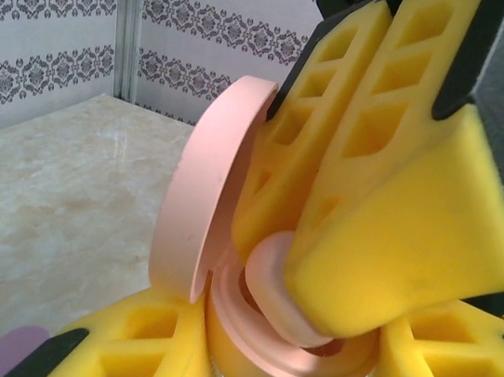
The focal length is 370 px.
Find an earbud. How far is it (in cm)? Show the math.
Location: (274, 292)
Endpoints: (263, 240), (303, 348)
Span in pixels = √((303 − 263)² + (348 − 240)²) = 115 px
Physical span ≈ 2.1 cm
Distance = focal length × physical span / span in pixels = 370 × 2.1 / 115 = 6.8 cm
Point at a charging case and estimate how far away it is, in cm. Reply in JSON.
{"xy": [279, 363], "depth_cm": 6.5}
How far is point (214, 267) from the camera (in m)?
0.078
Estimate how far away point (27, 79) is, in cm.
62.6
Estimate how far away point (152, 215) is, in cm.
50.9
